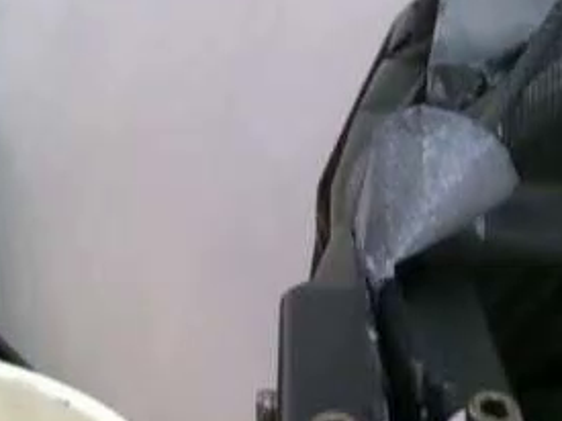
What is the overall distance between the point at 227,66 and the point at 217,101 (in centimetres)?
2.8

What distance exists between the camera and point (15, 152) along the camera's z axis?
0.846 metres

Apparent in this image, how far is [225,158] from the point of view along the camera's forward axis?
2.158ft

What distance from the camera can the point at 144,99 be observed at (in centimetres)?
71.8

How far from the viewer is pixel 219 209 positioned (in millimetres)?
662

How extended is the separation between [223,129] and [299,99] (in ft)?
0.296

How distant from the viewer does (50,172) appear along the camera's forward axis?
0.810m

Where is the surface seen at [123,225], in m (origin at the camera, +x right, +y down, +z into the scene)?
(-0.174, 0.014, 0.740)

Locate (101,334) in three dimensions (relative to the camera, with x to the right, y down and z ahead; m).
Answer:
(-0.207, 0.107, 0.763)

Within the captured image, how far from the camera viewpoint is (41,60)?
0.813m

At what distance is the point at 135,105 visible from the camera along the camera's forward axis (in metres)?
0.726

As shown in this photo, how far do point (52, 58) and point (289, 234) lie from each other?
36.9 cm

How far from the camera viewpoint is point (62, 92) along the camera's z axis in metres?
0.794

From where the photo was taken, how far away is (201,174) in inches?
26.59

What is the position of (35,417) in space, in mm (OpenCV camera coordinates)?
(-139, 89, 375)
